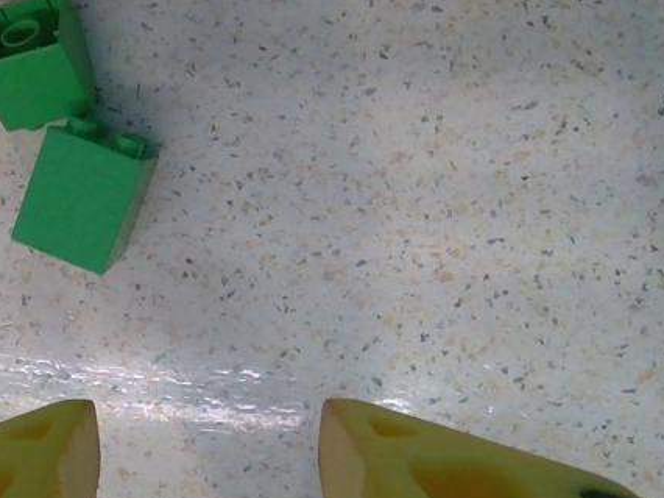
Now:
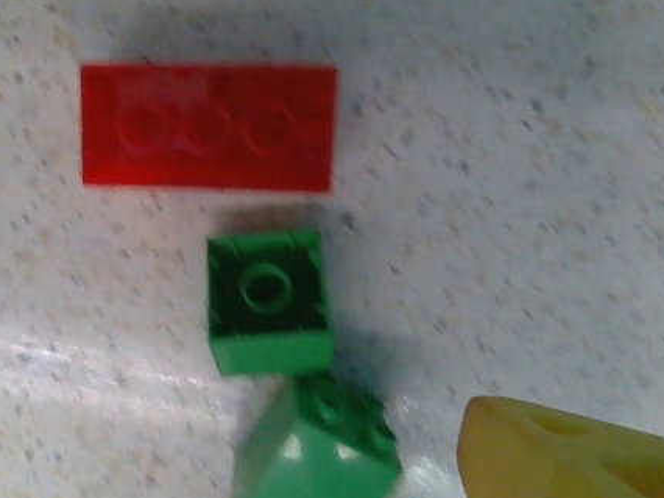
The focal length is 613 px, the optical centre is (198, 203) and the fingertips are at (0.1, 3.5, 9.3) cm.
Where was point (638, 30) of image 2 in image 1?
out of view
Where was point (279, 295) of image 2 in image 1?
[30, 35]
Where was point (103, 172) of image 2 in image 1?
out of view
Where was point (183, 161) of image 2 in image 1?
out of view
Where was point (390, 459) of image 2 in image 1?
[135, 154]
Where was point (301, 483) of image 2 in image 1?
[65, 183]
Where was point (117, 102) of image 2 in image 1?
out of view
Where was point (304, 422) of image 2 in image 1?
[60, 131]
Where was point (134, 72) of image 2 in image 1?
out of view
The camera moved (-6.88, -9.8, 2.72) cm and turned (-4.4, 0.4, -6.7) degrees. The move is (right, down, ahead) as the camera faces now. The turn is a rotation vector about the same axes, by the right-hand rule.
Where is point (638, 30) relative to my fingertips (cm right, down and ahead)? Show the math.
Same point in image 1: out of view, so can't triangulate
Estimated depth ≈ 15.9 cm
Right of the camera ≈ 11.6 cm
Down from the camera ≈ -4.5 cm
Offset = (right, down, depth) − fingertips = (11.6, -4.5, 15.9) − (0.1, 3.5, 9.3) = (11.5, -8.0, 6.6) cm
Between the fingers? no
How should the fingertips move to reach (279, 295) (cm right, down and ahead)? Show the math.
Same point in image 1: (30, 35)
Lens distortion: small
Without the rotation = (30, 35) rotated by (4.4, -0.4, 6.7) degrees = (45, -37)
Parallax in y = -37 − 295 = -332 px
Pixels from centre = -37 − 203 = -240 px
Depth = (focal length × move down − pixels from centre × move ahead) / parallax = (613 × (-9.8) − (-240) × 2.72) / (-332) = (-6007.4 − (-652.8)) / (-332) = -5354.6 / (-332) = 16.1 cm
Right of the camera = (x − centre x) × depth / focal length = (279 − 198) × 16.1 / 613 = 2.1 cm
Down from the camera = (y − centre y) × depth / focal length = (295 − 203) × 16.1 / 613 = 2.4 cm
Offset = (right, down, depth) − fingertips = (2.1, 2.4, 16.1) − (0.1, 3.5, 9.3) = (2.0, -1.1, 6.8) cm
Between the fingers? no
